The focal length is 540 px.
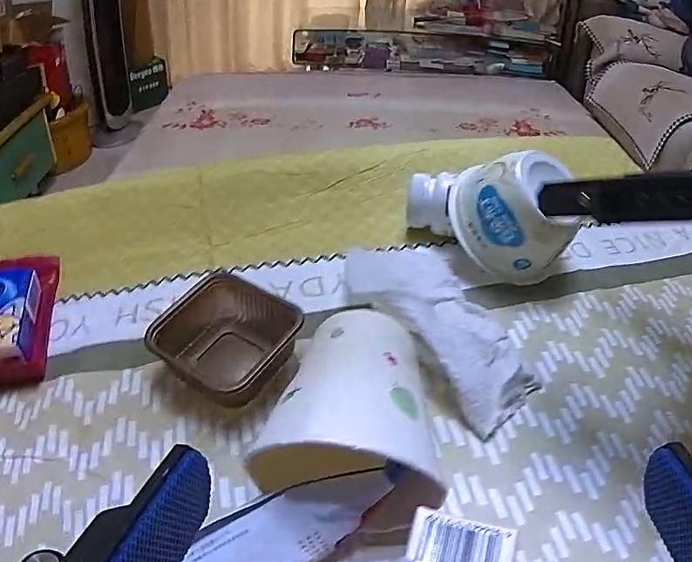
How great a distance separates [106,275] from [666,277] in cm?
41.2

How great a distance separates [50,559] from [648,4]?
2.541 metres

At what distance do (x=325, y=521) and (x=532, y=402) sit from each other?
0.442 ft

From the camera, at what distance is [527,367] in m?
0.291

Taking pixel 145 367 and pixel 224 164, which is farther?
pixel 224 164

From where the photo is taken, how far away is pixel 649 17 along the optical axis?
71.65 inches

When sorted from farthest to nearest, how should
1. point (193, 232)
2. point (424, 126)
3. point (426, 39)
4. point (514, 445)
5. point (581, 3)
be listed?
point (426, 39) → point (581, 3) → point (424, 126) → point (193, 232) → point (514, 445)

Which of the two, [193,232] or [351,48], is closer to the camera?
[193,232]

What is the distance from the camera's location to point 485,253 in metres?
0.333

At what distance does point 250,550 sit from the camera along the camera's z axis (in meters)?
0.191

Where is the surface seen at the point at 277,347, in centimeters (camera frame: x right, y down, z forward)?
(-3.5, 3.3, 27.1)

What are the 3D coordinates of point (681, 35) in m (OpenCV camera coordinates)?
(1.373, -1.077, 1.773)

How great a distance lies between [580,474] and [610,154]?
0.354m

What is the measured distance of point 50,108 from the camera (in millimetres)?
1893

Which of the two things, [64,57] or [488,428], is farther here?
[64,57]

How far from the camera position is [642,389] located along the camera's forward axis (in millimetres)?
275

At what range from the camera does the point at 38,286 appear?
0.328m

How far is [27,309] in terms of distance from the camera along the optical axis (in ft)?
0.985

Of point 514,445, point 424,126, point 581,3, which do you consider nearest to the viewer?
point 514,445

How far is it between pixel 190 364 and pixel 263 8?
269.4 centimetres

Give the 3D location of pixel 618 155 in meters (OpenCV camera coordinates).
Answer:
(0.265, -0.128, 0.472)

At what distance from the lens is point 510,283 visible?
0.348 m

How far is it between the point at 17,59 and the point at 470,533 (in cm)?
220.2
